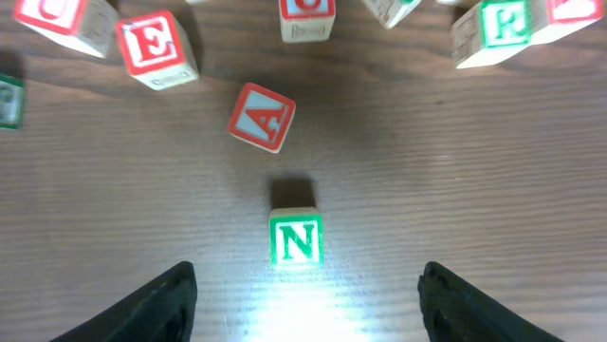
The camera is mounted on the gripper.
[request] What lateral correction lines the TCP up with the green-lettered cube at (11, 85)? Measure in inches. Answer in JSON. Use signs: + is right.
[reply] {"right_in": -7}
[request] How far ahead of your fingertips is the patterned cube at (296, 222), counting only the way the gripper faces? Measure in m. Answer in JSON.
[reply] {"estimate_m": 0.07}
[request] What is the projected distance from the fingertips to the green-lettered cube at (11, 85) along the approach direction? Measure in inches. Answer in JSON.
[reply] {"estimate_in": 4}
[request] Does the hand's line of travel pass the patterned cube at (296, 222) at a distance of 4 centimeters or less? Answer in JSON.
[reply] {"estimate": true}
